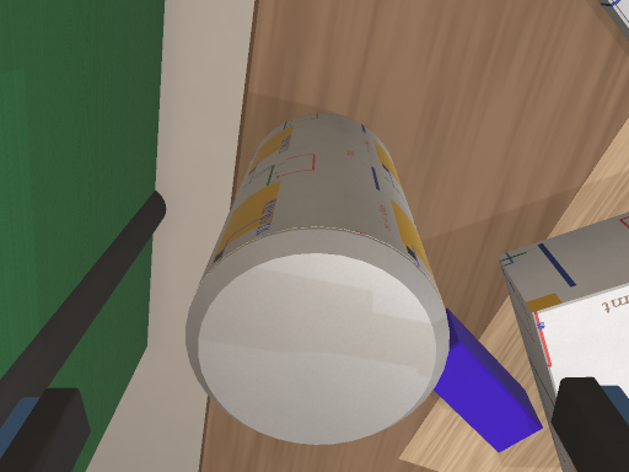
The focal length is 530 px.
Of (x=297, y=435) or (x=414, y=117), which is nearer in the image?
(x=297, y=435)

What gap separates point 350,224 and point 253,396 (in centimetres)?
5.1

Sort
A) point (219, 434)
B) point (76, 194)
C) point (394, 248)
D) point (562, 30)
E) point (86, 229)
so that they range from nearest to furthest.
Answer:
1. point (394, 248)
2. point (562, 30)
3. point (219, 434)
4. point (76, 194)
5. point (86, 229)

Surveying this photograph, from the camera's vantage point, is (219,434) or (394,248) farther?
(219,434)

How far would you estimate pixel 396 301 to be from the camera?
122 millimetres

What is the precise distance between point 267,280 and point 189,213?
977 millimetres

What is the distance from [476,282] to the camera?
25.9cm

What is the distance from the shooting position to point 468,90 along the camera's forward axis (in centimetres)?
21.9

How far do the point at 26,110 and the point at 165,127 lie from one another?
0.49m

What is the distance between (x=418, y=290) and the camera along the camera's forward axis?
0.398 feet

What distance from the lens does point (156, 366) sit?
123.9 centimetres

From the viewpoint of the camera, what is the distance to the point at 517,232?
247 millimetres

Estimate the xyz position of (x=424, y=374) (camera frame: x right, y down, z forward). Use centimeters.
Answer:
(2.7, 3.4, 13.1)

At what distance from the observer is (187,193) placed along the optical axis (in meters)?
1.05

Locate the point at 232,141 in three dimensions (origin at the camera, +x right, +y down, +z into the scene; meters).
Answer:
(-0.154, -0.177, 0.999)

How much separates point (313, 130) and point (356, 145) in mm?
19

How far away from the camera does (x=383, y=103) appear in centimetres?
22.3
